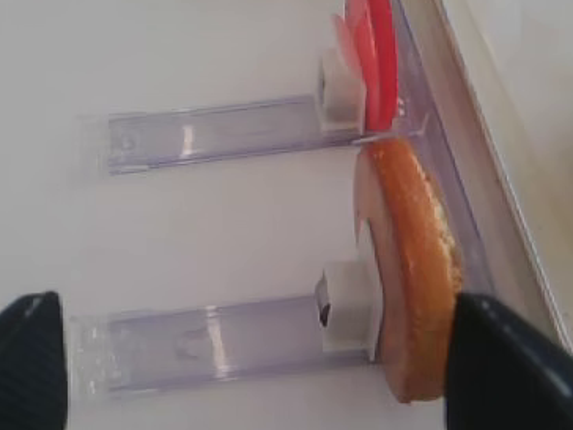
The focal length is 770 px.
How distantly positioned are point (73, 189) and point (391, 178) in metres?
0.178

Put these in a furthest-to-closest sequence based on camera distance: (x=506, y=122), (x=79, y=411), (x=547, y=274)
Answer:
(x=506, y=122), (x=547, y=274), (x=79, y=411)

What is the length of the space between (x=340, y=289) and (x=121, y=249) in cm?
11.4

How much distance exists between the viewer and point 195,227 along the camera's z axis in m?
0.365

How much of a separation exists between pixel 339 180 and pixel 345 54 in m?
0.061

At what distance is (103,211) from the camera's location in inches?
14.53

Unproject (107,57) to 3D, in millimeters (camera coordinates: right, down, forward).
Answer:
(-100, -88, 424)

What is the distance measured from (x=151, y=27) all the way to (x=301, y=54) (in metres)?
0.089

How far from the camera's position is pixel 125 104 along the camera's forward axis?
405 millimetres

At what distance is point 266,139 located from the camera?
1.285 feet

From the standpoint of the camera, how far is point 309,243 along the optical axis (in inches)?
14.16

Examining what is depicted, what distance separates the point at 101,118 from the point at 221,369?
0.499 ft

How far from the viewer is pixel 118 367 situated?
329 mm

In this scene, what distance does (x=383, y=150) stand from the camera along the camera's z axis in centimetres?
27.9

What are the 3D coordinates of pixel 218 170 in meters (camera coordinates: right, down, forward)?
(-0.034, -0.022, 0.381)

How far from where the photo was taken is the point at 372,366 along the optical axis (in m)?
0.328

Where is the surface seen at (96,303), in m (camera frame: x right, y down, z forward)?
(-0.084, 0.039, 0.344)

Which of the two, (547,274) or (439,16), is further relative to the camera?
(439,16)

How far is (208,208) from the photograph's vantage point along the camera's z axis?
370 mm

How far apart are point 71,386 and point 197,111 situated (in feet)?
0.503

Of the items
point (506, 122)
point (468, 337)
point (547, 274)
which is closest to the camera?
point (468, 337)

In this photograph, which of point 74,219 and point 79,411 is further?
point 74,219

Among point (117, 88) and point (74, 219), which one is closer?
point (74, 219)
